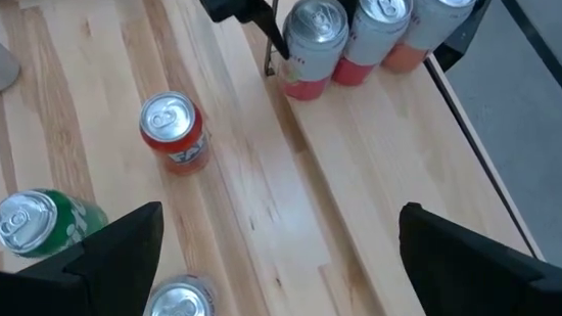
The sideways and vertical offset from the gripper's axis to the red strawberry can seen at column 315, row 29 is 5.0 cm right and 6.3 cm up.
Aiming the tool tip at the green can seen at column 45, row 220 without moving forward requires 19.5 cm left and 9.5 cm down.
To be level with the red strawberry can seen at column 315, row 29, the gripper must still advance 25.1 cm.
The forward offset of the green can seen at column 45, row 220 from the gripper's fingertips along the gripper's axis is 15.8 cm.
